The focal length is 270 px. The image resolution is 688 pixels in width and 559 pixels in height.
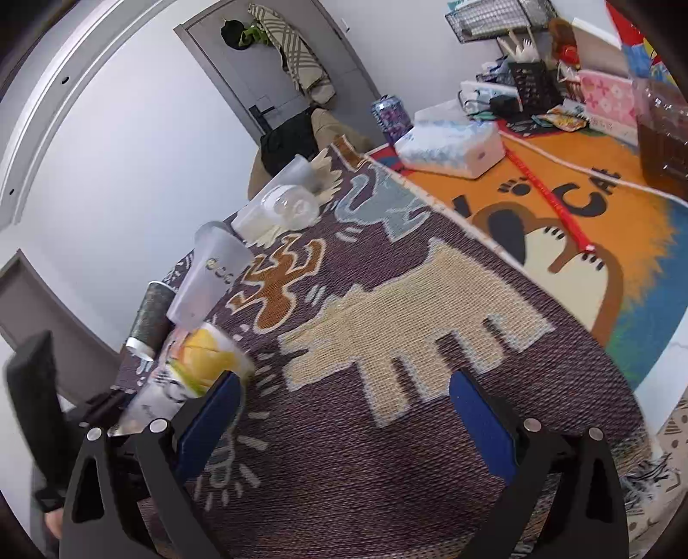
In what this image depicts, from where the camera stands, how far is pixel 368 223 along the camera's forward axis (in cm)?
31.5

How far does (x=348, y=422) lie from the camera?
0.521 ft

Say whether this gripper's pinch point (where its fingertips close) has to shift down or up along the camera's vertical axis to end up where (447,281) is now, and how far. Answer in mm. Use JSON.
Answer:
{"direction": "up", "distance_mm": 47}

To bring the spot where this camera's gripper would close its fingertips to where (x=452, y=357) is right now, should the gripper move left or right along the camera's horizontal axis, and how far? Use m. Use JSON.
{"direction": "right", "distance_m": 0.067}

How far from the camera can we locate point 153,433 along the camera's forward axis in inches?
2.30

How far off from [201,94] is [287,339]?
73.46 inches

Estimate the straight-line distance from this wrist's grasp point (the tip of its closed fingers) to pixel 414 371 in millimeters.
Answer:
56

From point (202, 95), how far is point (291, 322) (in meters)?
1.84

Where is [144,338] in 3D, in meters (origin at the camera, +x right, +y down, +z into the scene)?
(-0.353, 0.078, 0.367)

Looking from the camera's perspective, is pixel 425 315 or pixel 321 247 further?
pixel 321 247

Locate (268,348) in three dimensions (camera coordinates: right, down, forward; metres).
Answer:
(-0.073, 0.052, 0.246)

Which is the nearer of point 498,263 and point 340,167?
point 498,263

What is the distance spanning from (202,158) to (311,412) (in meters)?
1.88

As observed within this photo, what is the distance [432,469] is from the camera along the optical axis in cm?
11.4

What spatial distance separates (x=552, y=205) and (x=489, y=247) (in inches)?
4.15

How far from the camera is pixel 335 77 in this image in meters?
1.31

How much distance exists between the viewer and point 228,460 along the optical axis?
0.582 ft

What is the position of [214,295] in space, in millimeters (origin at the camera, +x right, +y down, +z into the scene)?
(-194, 1, 364)

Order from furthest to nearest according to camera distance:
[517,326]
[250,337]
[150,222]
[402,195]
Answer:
1. [150,222]
2. [402,195]
3. [250,337]
4. [517,326]

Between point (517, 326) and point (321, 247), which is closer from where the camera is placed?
point (517, 326)

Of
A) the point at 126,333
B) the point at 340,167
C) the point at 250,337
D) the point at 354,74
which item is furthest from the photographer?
the point at 126,333

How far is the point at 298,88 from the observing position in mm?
1281

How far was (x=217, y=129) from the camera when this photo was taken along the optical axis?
136.1cm

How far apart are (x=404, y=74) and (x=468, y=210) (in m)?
1.32

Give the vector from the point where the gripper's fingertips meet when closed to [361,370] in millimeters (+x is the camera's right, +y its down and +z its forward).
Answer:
(12, 17, 51)

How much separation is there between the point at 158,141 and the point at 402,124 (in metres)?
1.77

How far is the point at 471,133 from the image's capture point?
25.2 centimetres
